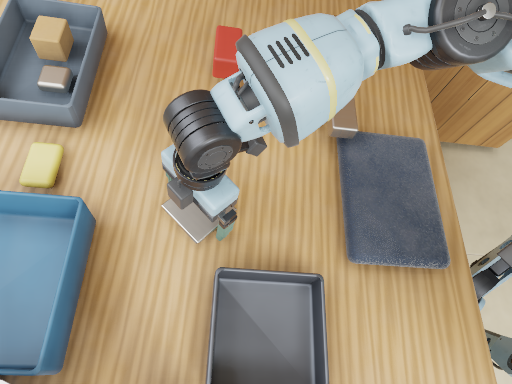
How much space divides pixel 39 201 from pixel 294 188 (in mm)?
396

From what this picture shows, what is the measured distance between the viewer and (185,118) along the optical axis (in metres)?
0.38

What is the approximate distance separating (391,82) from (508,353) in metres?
0.75

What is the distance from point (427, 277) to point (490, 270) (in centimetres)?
40.4

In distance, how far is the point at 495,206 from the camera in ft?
5.24

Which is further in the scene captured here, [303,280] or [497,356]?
[497,356]

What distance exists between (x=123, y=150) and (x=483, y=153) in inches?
66.91

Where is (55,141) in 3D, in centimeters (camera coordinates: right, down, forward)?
(-33.9, -8.5, 61.8)

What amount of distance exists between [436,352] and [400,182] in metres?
0.28

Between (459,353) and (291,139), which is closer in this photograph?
(291,139)

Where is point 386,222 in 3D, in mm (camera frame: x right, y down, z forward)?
(220, 51, 615)

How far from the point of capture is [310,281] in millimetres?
561

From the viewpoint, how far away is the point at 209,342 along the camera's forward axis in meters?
0.48

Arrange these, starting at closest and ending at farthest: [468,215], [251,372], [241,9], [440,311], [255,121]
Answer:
[255,121], [251,372], [440,311], [241,9], [468,215]

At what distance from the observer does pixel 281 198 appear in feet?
2.09

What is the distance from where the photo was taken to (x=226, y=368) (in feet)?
1.65

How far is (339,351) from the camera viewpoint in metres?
0.54

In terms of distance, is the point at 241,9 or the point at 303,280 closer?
the point at 303,280

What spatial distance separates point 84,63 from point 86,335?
43.9cm

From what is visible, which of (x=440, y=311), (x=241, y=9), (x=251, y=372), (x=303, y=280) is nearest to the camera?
(x=251, y=372)

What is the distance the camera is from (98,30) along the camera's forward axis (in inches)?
26.62

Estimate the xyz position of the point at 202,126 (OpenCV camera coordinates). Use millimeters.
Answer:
(-55, -67, 374)

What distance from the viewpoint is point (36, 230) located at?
544 mm
